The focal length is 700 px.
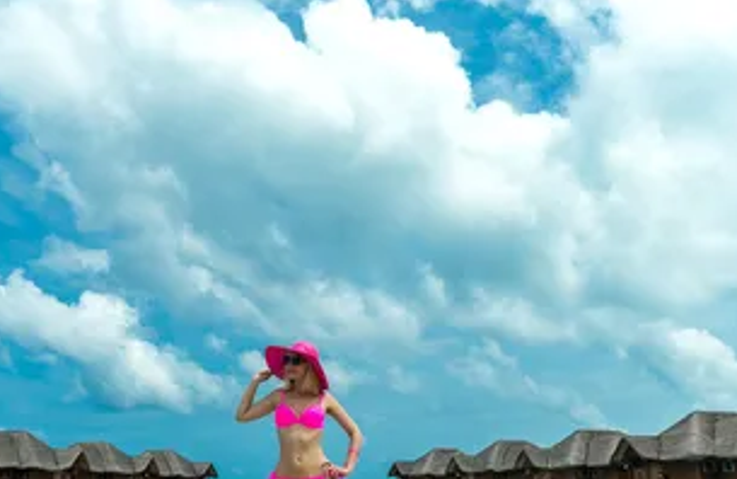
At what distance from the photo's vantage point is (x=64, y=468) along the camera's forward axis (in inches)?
1810

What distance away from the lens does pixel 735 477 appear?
37956 millimetres

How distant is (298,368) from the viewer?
5524mm

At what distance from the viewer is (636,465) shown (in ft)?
141

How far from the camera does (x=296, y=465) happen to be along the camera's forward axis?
5256 mm

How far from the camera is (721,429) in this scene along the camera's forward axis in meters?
40.2

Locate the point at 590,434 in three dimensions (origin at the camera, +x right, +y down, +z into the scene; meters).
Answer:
(14.49, 13.04, 47.53)

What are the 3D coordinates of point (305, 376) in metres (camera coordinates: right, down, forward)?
(-0.53, 1.11, 5.58)

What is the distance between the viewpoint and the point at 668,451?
40.8m

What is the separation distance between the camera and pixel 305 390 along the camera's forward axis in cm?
556

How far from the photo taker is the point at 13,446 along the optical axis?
4290 cm
